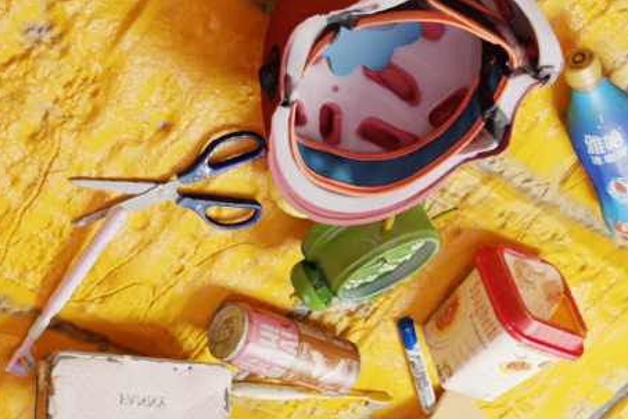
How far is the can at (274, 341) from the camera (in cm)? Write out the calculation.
Edges: (209, 326), (358, 379)
Actual size ≈ 14.6 cm
Apparent size = √((358 - 209)² + (379 - 326)²) = 158 px
Focal length ≈ 1270 px
Distance = focal length · actual size / apparent size = 1270 · 14.6 / 158 = 117.4 cm
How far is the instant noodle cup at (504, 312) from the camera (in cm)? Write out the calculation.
Edges: (427, 352), (567, 283)
Actual size ≈ 15.0 cm
Apparent size = √((567 - 427)² + (352 - 283)²) = 156 px
Distance = focal length · actual size / apparent size = 1270 · 15.0 / 156 = 122.1 cm
